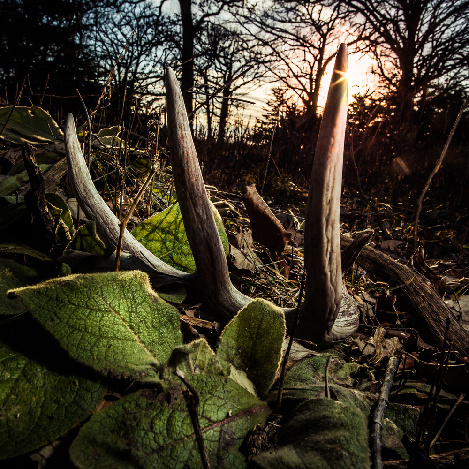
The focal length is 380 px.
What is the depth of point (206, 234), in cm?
26.7
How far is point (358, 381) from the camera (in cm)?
27.9
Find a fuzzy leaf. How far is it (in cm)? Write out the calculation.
Position in the image: (106, 321)
Opposite edges: (11, 290), (175, 345)
Size in the image = √((175 − 11)² + (345 − 290)²) = 173 px
Physical size ≈ 10.3 cm
Depth = focal length × physical size ÷ size in the image = 380 × 10.3 ÷ 173 = 22.6 cm
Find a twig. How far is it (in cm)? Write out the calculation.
Position in the image: (290, 344)
Opposite edges: (277, 409), (305, 273)
Size in the image = √((305 − 277)² + (409 − 273)²) = 139 px
Physical size ≈ 8.4 cm
Depth = focal length × physical size ÷ size in the image = 380 × 8.4 ÷ 139 = 23.0 cm
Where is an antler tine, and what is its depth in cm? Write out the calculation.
Position in the image: (328, 222)
Opposite edges: (323, 342), (342, 44)
Size in the image = √((342 − 323)² + (342 − 44)²) = 299 px
Physical size ≈ 19.0 cm
Depth = focal length × physical size ÷ size in the image = 380 × 19.0 ÷ 299 = 24.1 cm
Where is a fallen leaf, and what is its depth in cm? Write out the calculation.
Position in the image: (264, 223)
Opposite edges: (245, 187), (280, 255)
Size in the image = √((280 − 245)² + (255 − 187)²) = 76 px
Physical size ≈ 8.3 cm
Depth = focal length × physical size ÷ size in the image = 380 × 8.3 ÷ 76 = 41.5 cm
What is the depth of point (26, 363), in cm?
21.2
